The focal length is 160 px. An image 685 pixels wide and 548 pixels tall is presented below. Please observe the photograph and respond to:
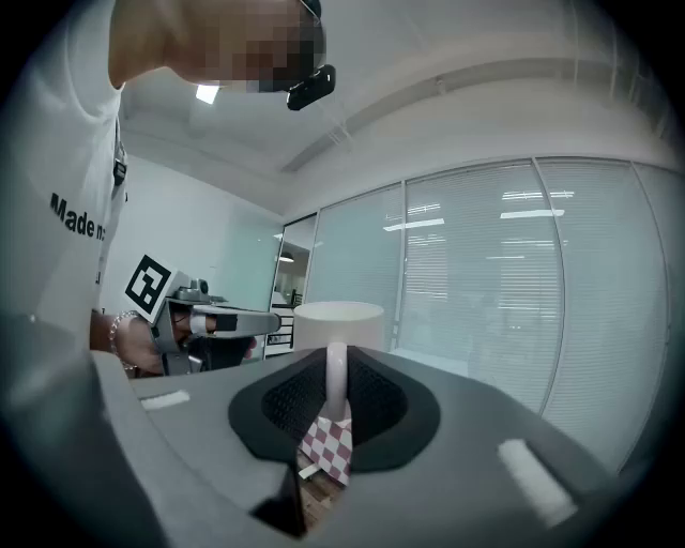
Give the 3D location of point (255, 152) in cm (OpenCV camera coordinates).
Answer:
(-172.4, -233.2, 252.5)

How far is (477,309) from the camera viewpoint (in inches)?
36.17

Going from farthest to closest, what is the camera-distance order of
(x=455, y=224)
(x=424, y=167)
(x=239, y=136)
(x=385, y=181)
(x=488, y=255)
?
(x=239, y=136)
(x=385, y=181)
(x=424, y=167)
(x=455, y=224)
(x=488, y=255)

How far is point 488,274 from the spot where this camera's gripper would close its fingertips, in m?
1.306

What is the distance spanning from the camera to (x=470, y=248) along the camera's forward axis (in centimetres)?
102.8

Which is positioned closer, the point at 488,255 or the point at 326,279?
the point at 488,255

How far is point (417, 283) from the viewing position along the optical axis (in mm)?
1260

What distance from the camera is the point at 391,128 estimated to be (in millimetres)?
1715

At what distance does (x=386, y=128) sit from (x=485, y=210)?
5.764ft

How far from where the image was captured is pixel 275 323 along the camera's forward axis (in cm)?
18.1

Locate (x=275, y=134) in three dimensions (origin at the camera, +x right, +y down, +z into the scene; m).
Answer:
(-1.176, -2.387, 2.198)

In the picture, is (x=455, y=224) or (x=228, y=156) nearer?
(x=455, y=224)

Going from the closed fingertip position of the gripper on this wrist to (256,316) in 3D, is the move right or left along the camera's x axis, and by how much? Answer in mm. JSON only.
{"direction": "left", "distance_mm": 91}

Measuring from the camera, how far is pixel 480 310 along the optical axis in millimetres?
907

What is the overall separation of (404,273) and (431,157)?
47.79 inches

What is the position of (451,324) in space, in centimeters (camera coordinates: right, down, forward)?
(78.8, 39.3, 102.1)

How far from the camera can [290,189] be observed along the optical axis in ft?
10.366

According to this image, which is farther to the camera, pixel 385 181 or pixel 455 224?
pixel 385 181

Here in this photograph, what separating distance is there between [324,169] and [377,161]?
3.533 ft

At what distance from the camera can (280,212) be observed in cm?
304.3

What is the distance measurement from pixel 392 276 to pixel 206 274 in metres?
2.626

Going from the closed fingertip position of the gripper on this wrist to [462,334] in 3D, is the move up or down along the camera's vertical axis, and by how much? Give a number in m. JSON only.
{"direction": "down", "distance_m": 0.397}

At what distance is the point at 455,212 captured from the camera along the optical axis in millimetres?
1141

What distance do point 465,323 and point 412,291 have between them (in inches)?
18.61

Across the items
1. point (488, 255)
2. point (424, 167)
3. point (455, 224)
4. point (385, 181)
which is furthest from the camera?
point (385, 181)

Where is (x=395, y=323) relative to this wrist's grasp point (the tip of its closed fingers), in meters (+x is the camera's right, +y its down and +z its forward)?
(0.452, 0.395, 1.195)

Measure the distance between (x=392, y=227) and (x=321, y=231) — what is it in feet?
3.388
